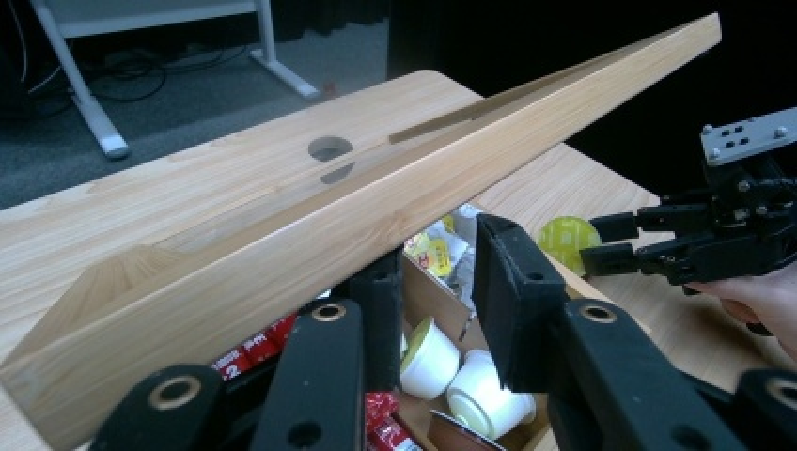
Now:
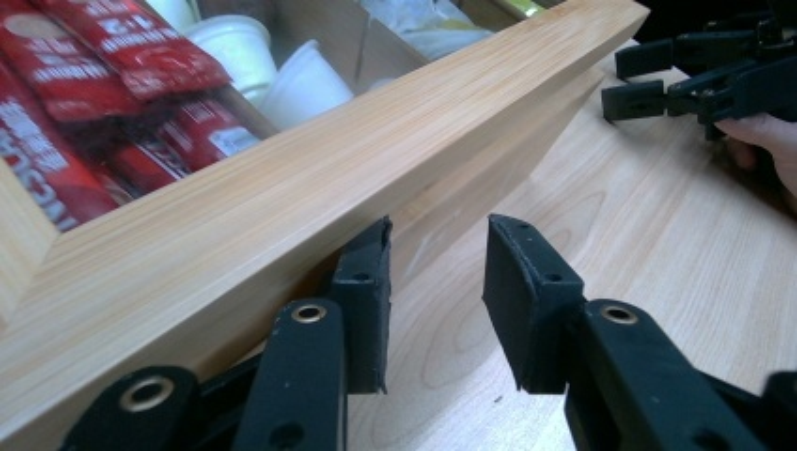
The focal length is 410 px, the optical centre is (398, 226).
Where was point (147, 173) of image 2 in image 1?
out of view
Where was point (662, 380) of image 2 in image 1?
on the gripper
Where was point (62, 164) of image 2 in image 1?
out of view
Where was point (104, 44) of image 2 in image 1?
hidden
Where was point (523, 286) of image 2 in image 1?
on the gripper
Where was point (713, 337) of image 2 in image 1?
out of view
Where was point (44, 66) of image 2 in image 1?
hidden
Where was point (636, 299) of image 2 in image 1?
out of view
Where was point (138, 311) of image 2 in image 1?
out of view
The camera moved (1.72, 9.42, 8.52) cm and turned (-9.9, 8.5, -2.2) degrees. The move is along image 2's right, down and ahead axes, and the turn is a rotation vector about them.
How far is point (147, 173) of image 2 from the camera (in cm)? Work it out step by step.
Match in image 1: out of view, so can't triangulate
Depth ≈ 11.8 cm
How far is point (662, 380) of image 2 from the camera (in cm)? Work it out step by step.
Match in image 1: it moves with the camera, so can't triangulate
Depth ≈ 5.4 cm
